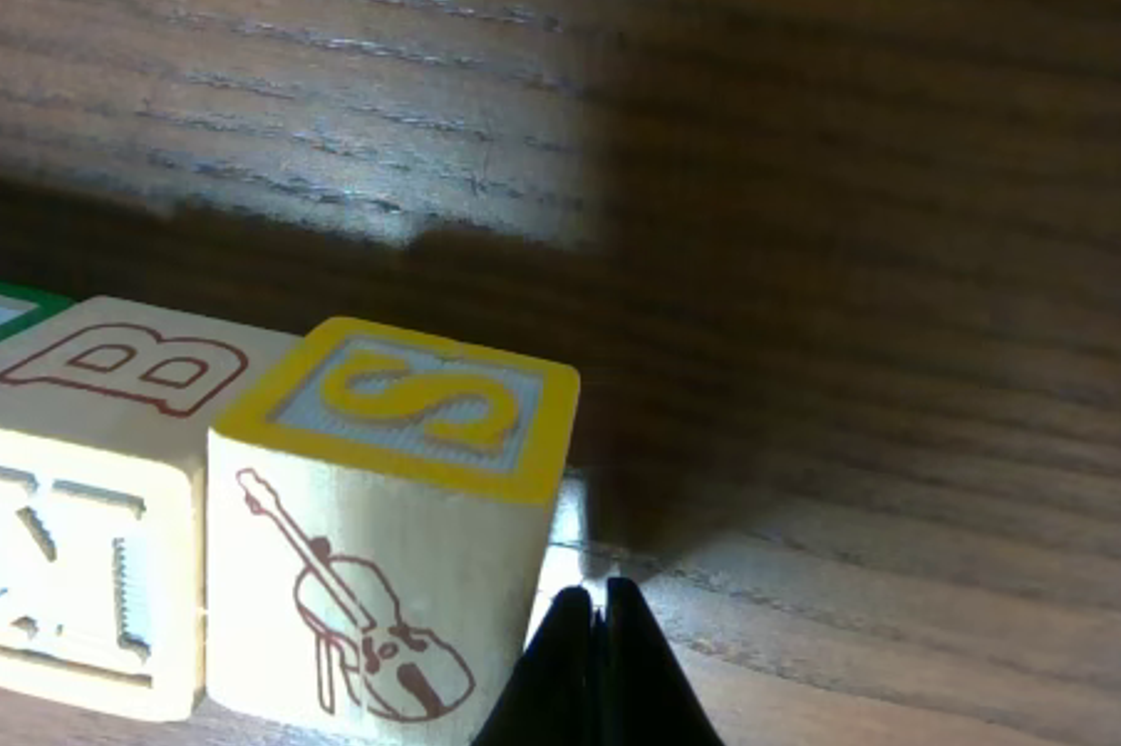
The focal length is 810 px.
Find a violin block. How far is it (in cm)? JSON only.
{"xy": [388, 454], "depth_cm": 7.2}
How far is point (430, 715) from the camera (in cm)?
7.9
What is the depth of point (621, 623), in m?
0.080
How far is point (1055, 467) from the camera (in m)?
0.091
